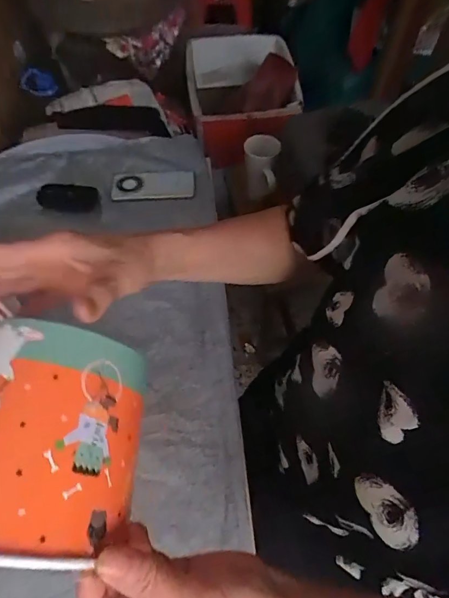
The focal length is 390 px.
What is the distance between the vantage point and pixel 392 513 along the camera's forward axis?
11.13 inches

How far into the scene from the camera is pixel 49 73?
4.327 ft

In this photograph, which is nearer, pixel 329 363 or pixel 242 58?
pixel 329 363

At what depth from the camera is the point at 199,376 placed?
560mm

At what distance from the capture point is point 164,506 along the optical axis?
470 millimetres

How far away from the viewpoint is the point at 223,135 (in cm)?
134.9

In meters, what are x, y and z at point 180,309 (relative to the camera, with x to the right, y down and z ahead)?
(-0.070, 0.017, 0.628)

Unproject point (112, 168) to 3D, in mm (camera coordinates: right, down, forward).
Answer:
(-235, -273, 828)

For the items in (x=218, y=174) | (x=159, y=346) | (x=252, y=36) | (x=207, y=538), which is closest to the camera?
(x=207, y=538)

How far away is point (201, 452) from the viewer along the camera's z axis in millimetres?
506

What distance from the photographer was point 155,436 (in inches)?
20.31

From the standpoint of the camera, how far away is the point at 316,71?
6.018ft

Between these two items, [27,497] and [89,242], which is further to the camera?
[89,242]

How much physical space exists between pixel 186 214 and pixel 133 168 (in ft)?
0.479

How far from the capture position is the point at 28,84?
1.292 meters

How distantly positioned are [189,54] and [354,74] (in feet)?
2.486

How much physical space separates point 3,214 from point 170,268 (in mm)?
536

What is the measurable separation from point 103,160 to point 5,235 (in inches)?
10.29

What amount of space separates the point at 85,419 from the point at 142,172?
65.2 cm

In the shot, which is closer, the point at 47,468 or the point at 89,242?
the point at 47,468

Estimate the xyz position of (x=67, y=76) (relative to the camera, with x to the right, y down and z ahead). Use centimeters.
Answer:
(-53.4, -76.0, 134.3)

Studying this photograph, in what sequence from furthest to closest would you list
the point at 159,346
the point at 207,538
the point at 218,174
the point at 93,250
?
the point at 218,174, the point at 159,346, the point at 207,538, the point at 93,250

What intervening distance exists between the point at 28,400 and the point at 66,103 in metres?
1.244
